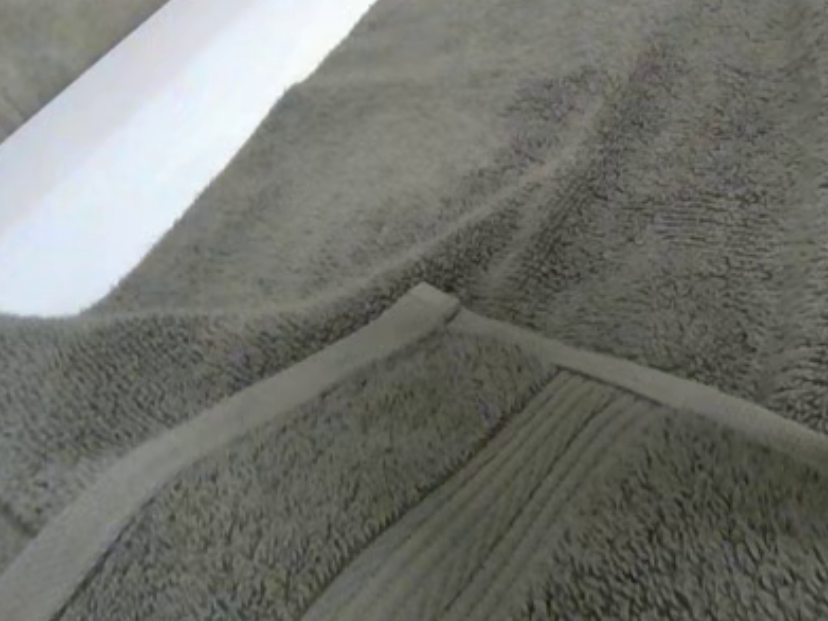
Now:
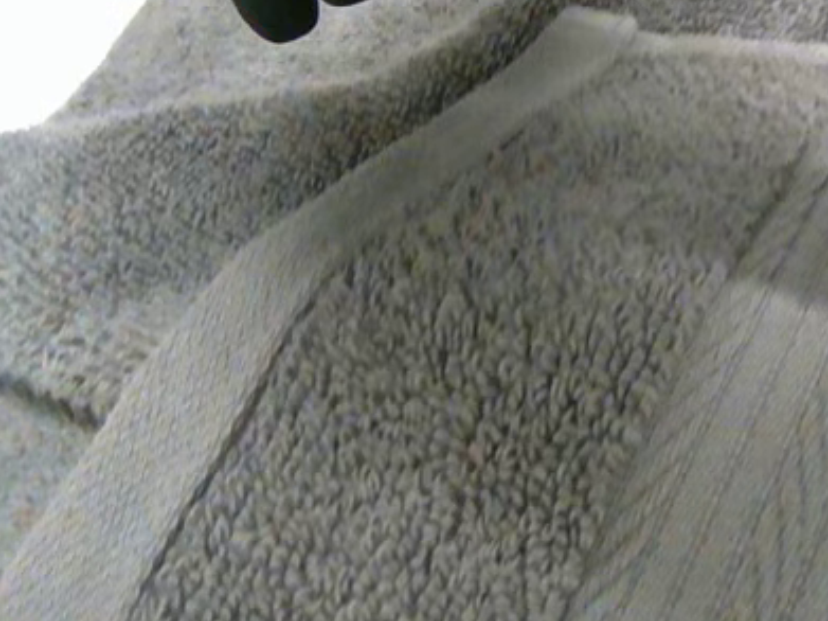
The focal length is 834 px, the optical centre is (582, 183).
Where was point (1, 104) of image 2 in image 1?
[73, 276]
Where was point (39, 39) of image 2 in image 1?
[112, 225]
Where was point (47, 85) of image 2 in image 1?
[109, 265]
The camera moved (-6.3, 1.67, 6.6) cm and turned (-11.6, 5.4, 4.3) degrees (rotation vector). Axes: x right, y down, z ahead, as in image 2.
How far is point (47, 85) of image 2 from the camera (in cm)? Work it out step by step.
Match in image 1: (109, 265)
Lens distortion: small
Corrected for the turn = (109, 265) rotated by (11.6, -5.4, -4.3) degrees = (3, 136)
Shift in y = 136 - 85 = 51 px
Pixels from centre = 136 - 183 = -47 px
Depth = (focal length * move down - pixels from centre * move ahead) / shift = (834 * 1.67 - (-47) * 6.6) / 51 = (1392.78 - (-310.2)) / 51 = 1702.98 / 51 = 33.4 cm
